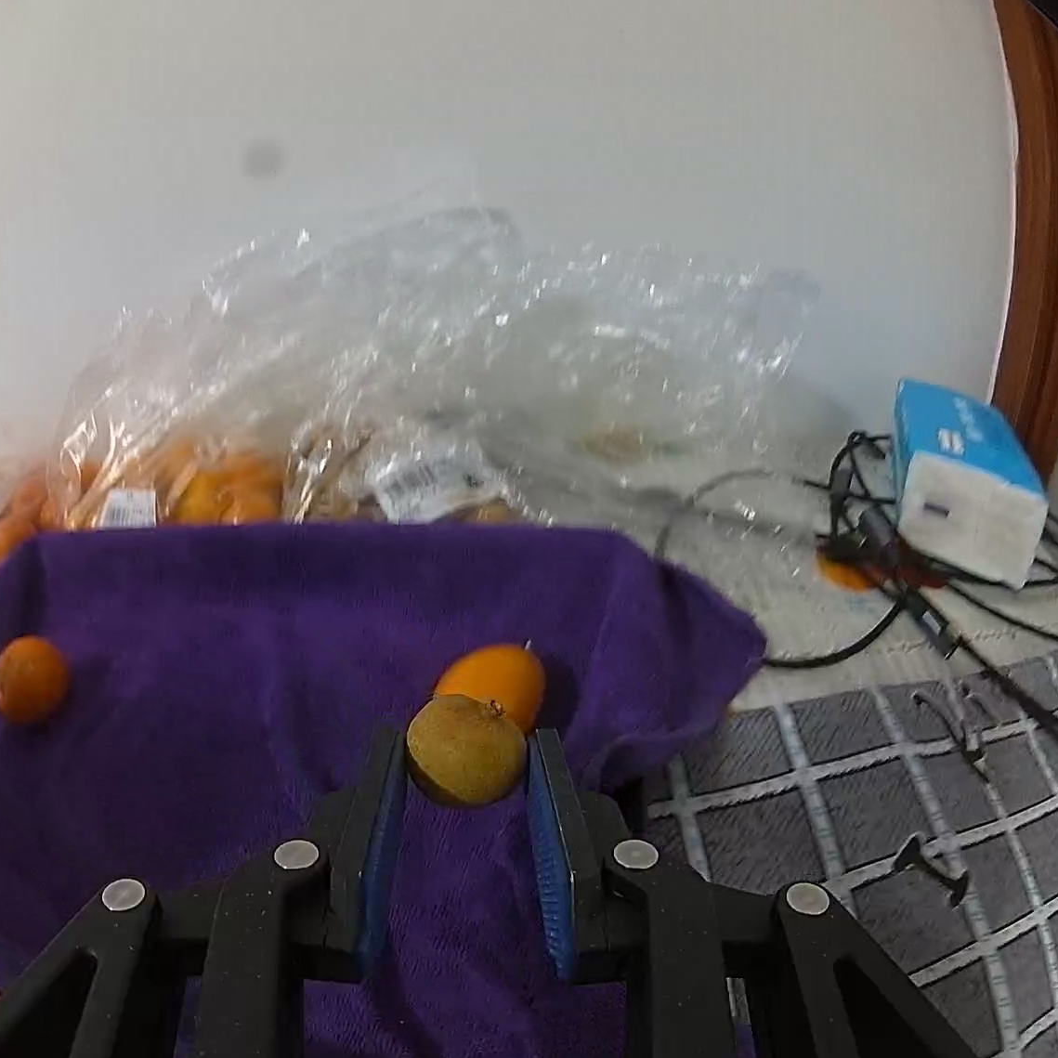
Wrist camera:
### Suppose a toy car drives from the purple fleece towel near x=240, y=666 straight to the photo's left side. Does it have to cross the middle of the photo?
no

### Would cropping away the left half of this picture keep the part of the purple fleece towel near x=240, y=666 in view?
no

